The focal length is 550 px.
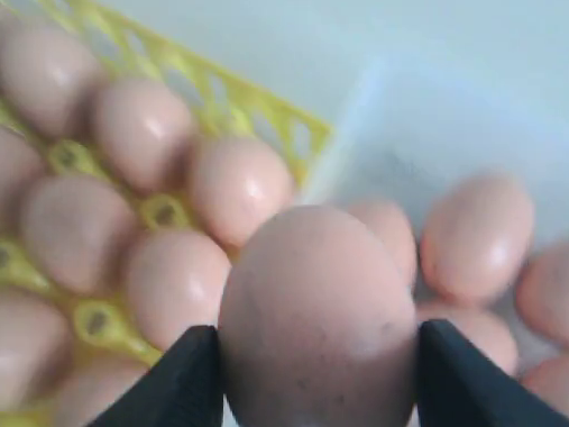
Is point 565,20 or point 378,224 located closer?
point 378,224

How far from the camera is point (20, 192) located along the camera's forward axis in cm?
22.1

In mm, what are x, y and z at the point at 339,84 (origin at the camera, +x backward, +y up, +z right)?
(-288, 67, 29)

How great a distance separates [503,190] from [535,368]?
7.0 cm

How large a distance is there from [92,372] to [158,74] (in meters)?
0.142

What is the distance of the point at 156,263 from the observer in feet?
0.639

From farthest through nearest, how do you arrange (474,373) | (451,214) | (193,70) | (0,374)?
(193,70), (451,214), (0,374), (474,373)

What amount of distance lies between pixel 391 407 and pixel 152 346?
130mm

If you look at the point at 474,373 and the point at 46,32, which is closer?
the point at 474,373

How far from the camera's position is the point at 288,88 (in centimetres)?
29.0

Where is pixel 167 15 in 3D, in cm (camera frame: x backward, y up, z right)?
(-30.8, 10.9, -6.4)

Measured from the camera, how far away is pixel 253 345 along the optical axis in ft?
0.341

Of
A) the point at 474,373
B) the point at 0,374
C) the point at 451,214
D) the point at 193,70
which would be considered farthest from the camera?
the point at 193,70

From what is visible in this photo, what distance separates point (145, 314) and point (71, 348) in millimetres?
34

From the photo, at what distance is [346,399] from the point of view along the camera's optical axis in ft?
0.326

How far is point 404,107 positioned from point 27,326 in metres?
0.195

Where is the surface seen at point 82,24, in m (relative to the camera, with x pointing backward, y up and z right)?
(-0.277, 0.093, -0.099)

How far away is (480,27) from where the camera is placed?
0.953 ft

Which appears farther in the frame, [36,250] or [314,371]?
[36,250]

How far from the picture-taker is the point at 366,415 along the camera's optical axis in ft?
0.329

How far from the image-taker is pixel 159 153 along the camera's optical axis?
8.58 inches

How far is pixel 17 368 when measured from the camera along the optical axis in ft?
0.637

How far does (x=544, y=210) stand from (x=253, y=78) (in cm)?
16.1
